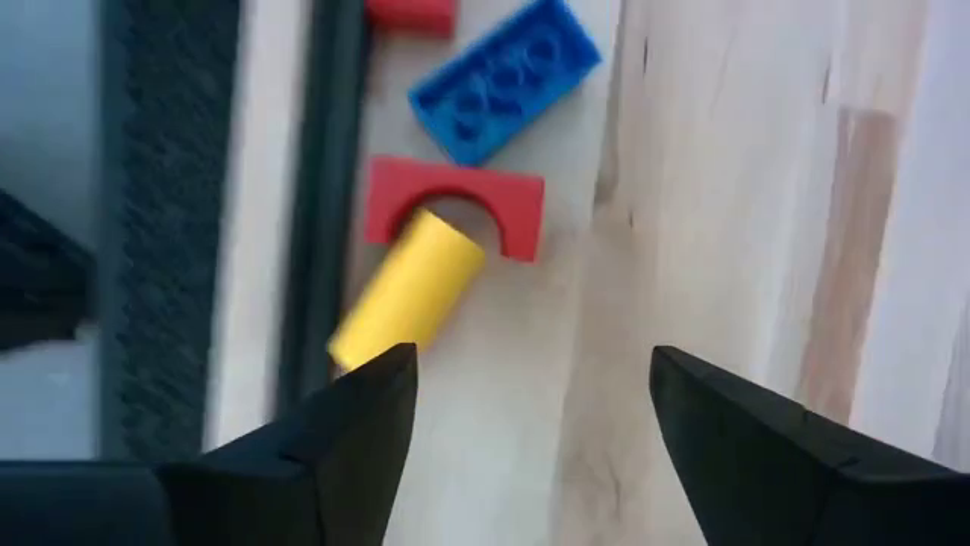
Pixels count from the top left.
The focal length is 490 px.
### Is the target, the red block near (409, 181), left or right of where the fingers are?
left

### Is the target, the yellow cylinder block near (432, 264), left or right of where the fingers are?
left

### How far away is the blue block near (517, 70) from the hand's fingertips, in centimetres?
~10.8cm

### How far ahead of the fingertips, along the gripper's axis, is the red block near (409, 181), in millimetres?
~65mm

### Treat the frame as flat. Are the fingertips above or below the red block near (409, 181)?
below

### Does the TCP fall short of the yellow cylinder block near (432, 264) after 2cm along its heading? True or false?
true

